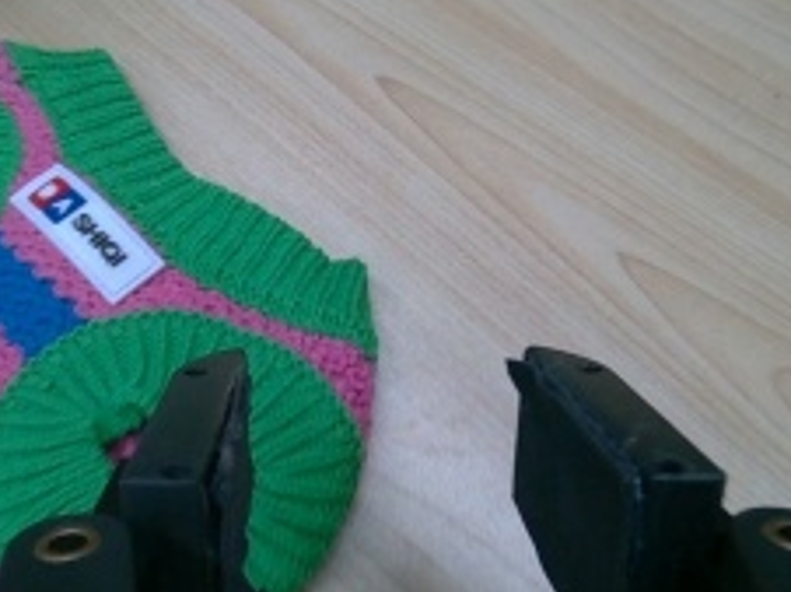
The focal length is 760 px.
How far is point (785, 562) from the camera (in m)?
0.06
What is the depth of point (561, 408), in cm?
8.2
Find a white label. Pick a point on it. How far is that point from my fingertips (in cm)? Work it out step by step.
Where the fingertips would meet: at (381, 397), depth ≈ 11.2 cm
White label: at (57, 201), depth ≈ 16.6 cm
Ahead = object depth − fingertip depth = 16.6 − 11.2 = 5.4 cm
Right of the fingertips ≈ -6.6 cm
Down from the fingertips ≈ -4.0 cm
Total distance = √(ahead² + right² + down²) = √(5.4² + (-6.6)² + (-4.0)²) = 9.4 cm
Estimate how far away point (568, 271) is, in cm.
16.8
